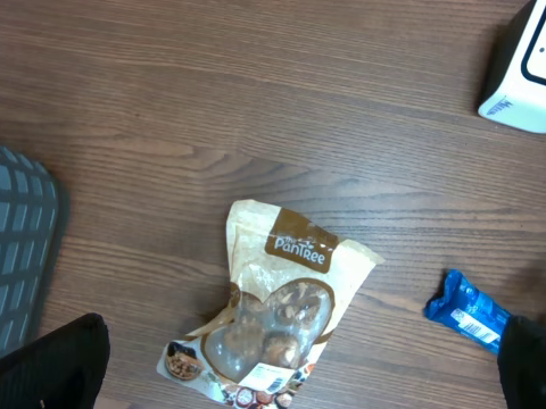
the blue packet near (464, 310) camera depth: 378 mm
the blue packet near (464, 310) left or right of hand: right
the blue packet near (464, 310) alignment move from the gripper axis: 170 mm to the right, 190 mm down
